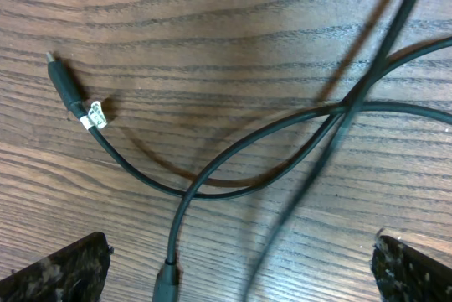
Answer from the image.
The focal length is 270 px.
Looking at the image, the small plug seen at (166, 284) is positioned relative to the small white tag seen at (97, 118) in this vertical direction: down.
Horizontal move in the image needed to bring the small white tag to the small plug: right.
